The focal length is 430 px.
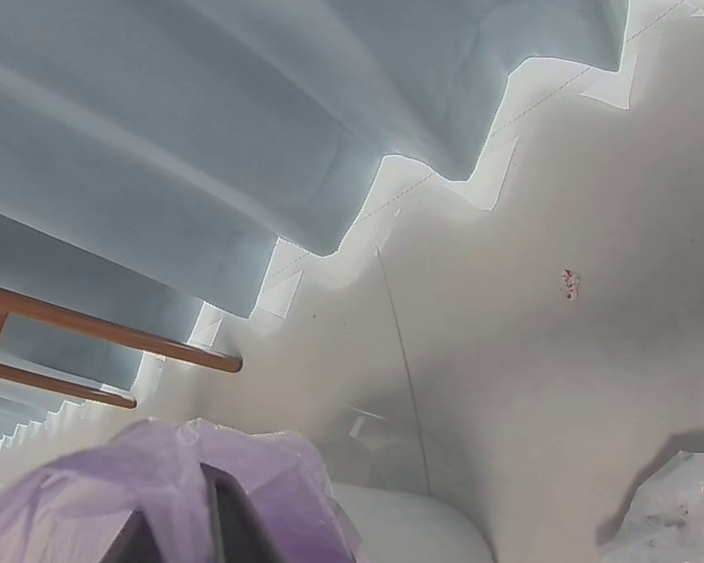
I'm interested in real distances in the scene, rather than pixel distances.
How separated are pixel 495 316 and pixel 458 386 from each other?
0.267ft

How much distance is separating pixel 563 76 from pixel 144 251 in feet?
1.91

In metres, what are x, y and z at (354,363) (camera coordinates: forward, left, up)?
(0.550, -0.005, -0.103)

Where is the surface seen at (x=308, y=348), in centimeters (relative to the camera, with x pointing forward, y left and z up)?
(60.1, 5.8, -9.3)

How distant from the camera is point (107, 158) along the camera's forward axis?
1.469 feet

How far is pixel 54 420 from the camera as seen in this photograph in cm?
103.4

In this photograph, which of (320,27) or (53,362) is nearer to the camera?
(320,27)

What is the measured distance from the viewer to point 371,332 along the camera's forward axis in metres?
0.55

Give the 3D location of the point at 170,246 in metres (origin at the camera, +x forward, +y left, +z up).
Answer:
(0.547, 0.245, 0.049)

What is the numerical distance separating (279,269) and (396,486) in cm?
37.9

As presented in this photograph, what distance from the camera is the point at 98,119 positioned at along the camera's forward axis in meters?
0.33

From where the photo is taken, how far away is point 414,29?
1.324 ft

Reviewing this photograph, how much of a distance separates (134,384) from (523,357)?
30.06 inches

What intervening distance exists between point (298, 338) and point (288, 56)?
37.6 centimetres

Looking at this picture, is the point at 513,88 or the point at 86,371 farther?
the point at 86,371

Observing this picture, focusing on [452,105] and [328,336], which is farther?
[328,336]

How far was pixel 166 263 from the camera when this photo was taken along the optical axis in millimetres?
552

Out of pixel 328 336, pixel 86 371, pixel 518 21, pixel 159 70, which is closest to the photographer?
pixel 159 70

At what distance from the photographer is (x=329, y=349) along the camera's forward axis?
1.908 ft

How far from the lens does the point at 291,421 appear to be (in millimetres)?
566

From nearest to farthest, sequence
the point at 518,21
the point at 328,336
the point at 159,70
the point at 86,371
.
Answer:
the point at 159,70, the point at 518,21, the point at 328,336, the point at 86,371

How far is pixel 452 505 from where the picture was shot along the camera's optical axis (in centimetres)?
41.4

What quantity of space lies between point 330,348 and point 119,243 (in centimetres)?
31.3
